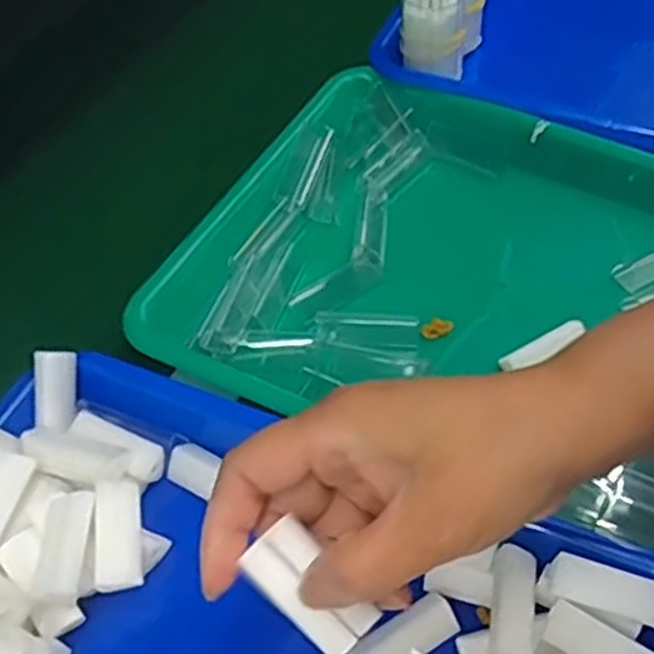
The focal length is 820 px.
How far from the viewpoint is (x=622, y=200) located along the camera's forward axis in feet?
1.586

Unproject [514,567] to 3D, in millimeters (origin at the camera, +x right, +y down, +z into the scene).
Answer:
(79, 101, 332)

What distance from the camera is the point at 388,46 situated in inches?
21.33

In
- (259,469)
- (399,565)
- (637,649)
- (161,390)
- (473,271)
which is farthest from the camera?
(473,271)

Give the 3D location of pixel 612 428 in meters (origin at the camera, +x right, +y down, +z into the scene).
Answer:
(0.088, 0.031, 0.242)

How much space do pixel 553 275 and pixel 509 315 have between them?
4.0 cm

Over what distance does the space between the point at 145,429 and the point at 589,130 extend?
31.1 centimetres

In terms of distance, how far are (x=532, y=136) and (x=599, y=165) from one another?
1.76 inches

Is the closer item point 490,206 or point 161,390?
point 161,390

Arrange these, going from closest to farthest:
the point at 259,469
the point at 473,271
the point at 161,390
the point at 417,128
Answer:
the point at 259,469 < the point at 161,390 < the point at 473,271 < the point at 417,128

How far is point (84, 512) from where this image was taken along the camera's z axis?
0.362 metres

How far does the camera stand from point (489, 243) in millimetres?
482

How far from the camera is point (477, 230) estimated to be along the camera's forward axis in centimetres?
48.8

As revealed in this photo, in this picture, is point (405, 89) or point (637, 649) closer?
point (637, 649)

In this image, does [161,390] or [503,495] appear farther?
[161,390]

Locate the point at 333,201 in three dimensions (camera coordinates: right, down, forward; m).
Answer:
(0.005, -0.075, 0.508)

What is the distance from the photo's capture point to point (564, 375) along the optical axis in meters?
0.251

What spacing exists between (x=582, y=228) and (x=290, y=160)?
18.0 centimetres

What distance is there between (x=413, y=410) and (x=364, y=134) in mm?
304

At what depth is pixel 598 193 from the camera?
19.24 inches

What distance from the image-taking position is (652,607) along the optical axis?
308 mm

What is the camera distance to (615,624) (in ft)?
1.016

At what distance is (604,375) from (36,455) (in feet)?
0.846
